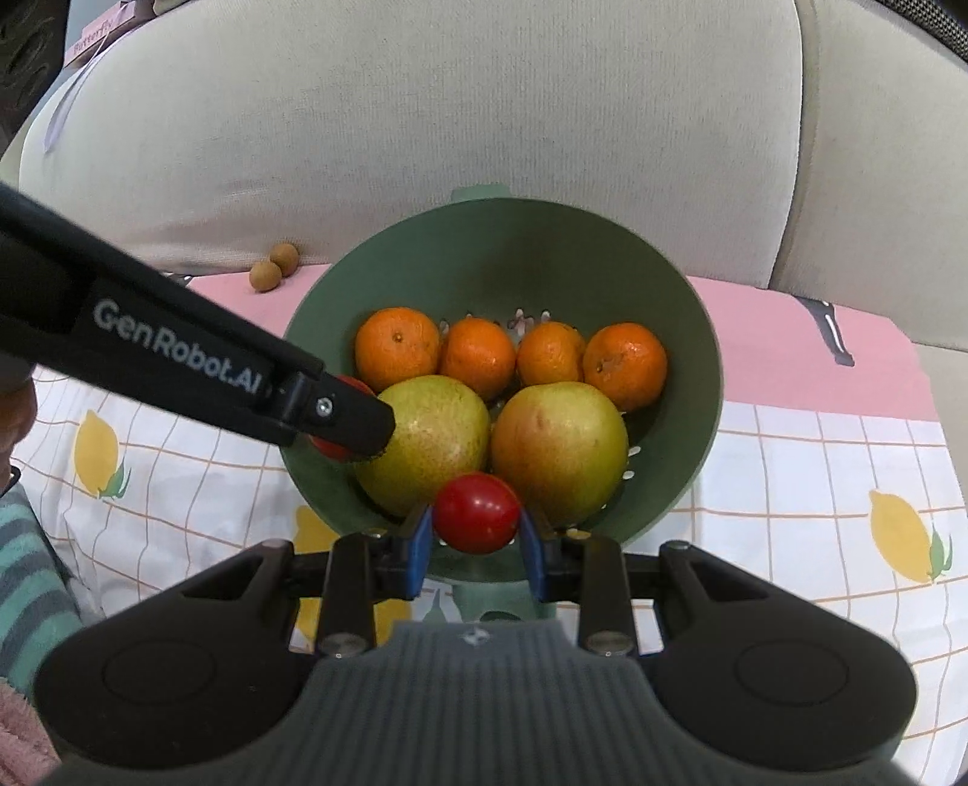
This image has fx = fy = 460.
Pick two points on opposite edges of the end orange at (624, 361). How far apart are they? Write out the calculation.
Real size ≈ 4.0 cm
Endpoints: (594, 336), (661, 392)
Size in the image = √((661 − 594)² + (392 − 336)²) = 87 px
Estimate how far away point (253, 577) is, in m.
0.072
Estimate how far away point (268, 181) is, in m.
0.290
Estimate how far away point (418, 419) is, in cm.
18.3
